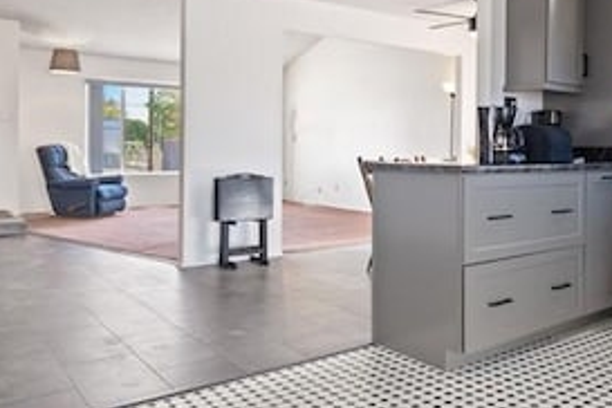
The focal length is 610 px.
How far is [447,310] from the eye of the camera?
2700 mm

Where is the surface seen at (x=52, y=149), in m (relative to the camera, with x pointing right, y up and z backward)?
(-3.45, 0.84, -9.47)

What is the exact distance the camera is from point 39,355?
10.7 ft

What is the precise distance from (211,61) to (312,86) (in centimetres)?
587

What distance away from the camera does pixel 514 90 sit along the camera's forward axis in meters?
3.40

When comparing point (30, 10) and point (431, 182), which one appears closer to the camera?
point (431, 182)

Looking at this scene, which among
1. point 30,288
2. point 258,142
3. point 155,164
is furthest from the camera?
point 155,164

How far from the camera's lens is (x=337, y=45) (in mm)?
10377

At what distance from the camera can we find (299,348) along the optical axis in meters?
3.16

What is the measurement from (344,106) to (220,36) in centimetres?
510

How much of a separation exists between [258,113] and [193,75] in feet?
2.22

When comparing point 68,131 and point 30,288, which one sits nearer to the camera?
point 30,288

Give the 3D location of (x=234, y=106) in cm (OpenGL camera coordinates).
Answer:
(-58, 88, -554)

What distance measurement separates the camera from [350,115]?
10137 millimetres

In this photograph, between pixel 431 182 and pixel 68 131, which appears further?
pixel 68 131

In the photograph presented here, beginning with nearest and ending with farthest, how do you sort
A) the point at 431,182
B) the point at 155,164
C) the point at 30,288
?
the point at 431,182
the point at 30,288
the point at 155,164

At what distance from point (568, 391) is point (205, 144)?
3798 millimetres

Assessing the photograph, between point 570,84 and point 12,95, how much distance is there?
7.46 meters

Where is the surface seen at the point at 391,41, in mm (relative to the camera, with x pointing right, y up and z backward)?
(972, 1811, -6531)

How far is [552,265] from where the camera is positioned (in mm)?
2942

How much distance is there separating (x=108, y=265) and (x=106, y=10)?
341 centimetres

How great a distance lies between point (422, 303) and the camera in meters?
2.85

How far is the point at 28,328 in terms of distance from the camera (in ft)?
12.3
